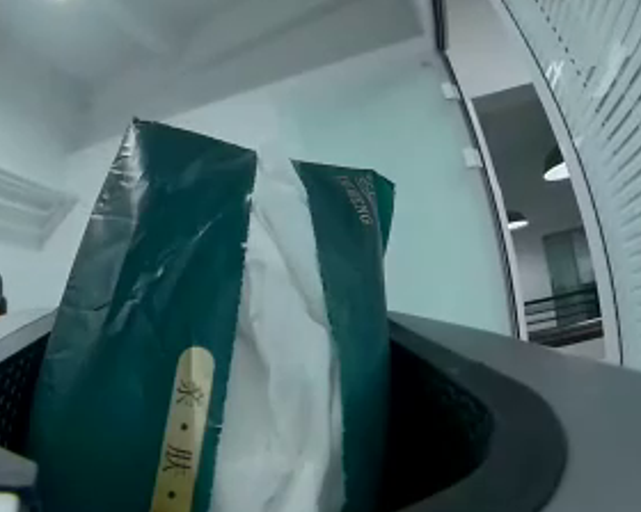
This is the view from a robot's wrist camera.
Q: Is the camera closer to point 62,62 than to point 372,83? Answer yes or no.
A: no
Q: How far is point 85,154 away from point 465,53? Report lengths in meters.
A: 3.06
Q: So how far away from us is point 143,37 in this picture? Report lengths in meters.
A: 2.11
